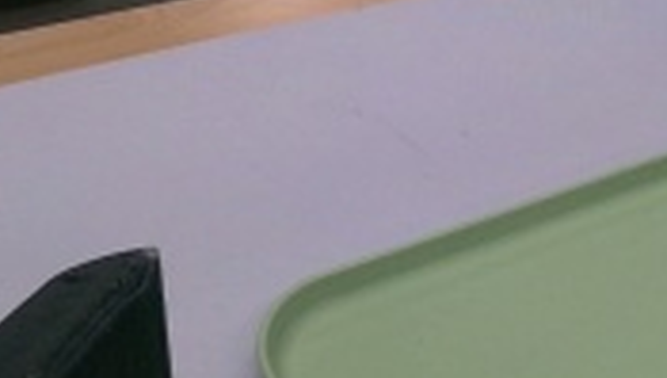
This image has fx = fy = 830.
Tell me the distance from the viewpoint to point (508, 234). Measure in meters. Around 0.318 m.
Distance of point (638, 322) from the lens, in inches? That's 11.1 in.
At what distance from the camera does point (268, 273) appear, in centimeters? Around 30.9 cm.
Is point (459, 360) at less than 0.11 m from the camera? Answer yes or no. No
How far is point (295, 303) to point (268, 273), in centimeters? I get 3.0 cm.
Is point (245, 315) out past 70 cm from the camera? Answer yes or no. No
